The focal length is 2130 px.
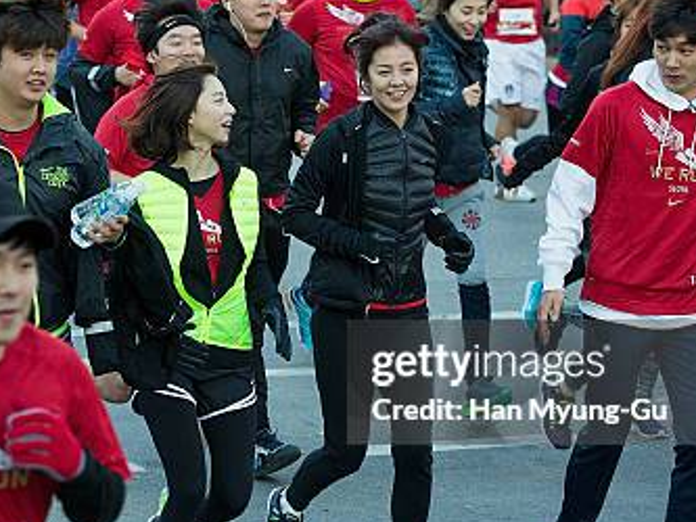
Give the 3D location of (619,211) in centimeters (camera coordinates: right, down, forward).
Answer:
(88, -16, 694)

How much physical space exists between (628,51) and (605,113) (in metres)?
0.91

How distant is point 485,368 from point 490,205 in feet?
16.1

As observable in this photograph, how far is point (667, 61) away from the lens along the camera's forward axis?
6.88 meters

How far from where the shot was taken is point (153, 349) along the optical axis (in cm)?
645

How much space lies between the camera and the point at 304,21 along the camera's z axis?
10110mm

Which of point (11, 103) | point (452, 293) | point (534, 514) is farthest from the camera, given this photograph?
point (452, 293)

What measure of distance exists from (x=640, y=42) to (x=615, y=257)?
1180mm

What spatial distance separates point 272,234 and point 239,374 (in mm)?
722

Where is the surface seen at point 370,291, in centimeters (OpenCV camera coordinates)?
(7, 10, 694)

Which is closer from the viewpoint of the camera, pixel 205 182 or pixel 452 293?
pixel 205 182

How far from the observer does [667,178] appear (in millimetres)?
6884

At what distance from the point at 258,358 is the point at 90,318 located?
0.84 metres

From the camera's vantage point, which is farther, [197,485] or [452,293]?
[452,293]

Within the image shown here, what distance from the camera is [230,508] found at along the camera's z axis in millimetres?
6623

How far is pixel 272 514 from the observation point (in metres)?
7.25

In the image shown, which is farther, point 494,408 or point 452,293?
point 452,293

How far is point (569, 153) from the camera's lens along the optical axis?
7008mm

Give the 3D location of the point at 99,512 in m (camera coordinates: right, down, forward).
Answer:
(-0.49, 0.50, 4.21)

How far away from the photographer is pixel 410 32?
22.7 feet

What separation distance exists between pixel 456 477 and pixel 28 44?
305 cm

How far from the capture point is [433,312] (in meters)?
11.4

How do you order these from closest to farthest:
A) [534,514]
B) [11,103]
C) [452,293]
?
1. [11,103]
2. [534,514]
3. [452,293]
